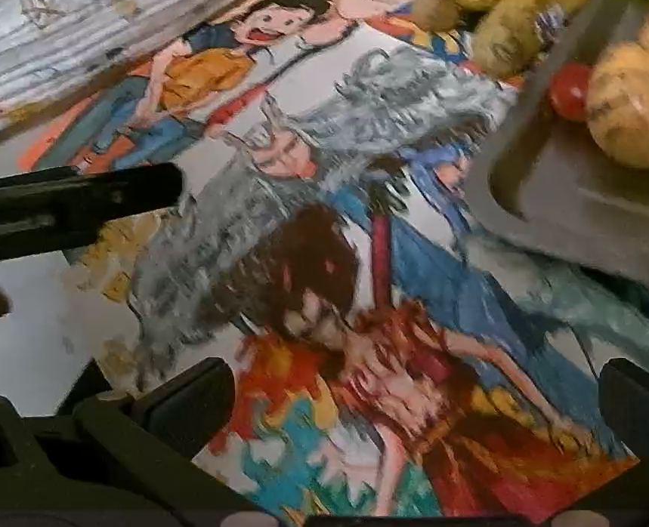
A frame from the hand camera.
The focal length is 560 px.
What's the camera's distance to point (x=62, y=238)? ~0.184 m
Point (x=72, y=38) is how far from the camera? ~0.358 m
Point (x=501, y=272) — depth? ~0.214 m
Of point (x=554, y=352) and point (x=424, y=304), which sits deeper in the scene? point (x=424, y=304)
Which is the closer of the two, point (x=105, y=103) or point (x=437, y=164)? point (x=437, y=164)
